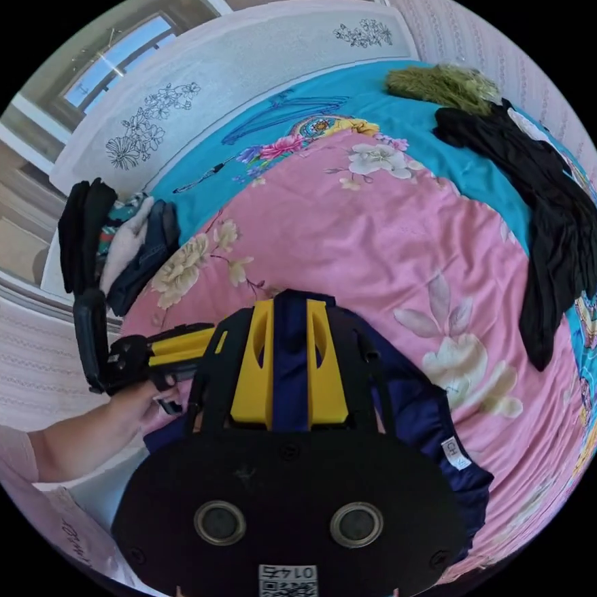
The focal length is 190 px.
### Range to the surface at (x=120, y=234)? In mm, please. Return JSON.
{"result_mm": 326}

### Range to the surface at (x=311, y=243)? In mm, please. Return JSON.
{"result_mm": 275}

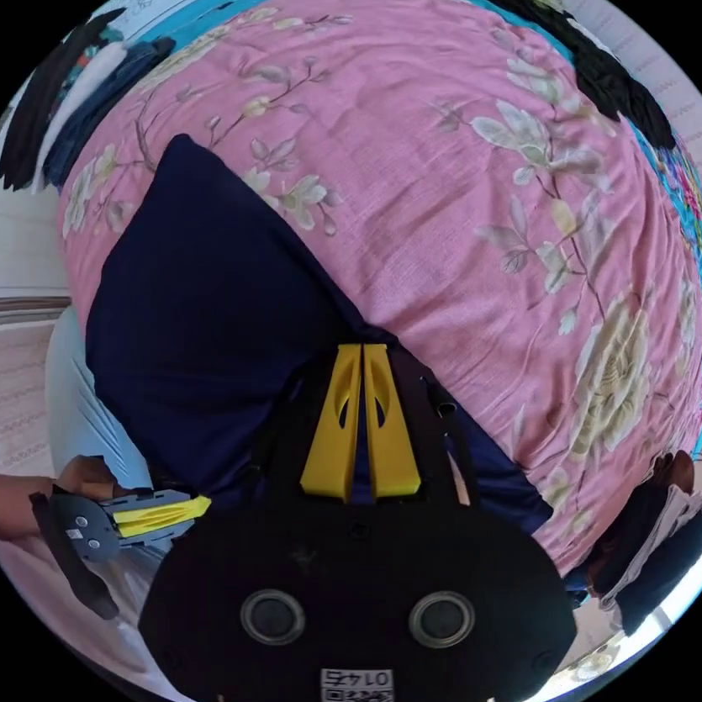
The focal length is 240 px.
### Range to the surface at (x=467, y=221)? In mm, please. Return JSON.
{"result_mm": 145}

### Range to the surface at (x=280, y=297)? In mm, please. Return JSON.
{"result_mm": 148}

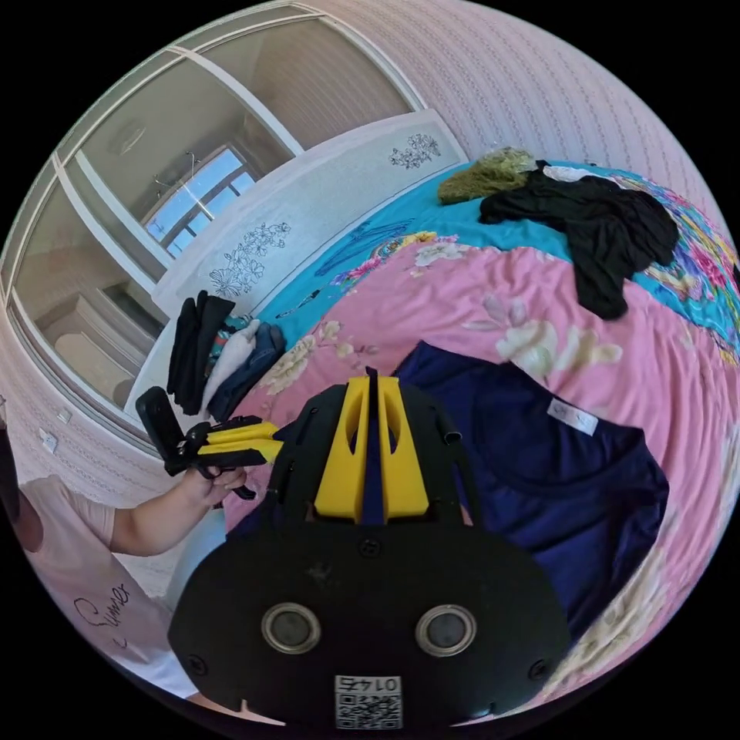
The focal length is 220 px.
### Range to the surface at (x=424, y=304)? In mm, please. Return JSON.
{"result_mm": 373}

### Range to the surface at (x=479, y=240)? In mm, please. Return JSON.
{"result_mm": 417}

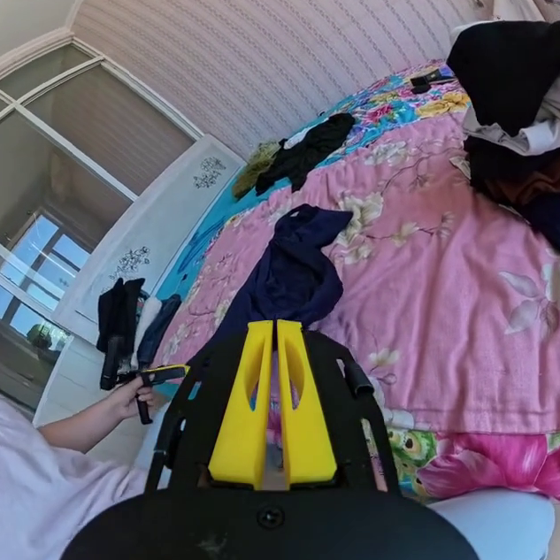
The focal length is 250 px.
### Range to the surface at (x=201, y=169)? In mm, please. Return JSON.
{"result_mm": 1987}

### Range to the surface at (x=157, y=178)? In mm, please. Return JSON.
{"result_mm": 1732}

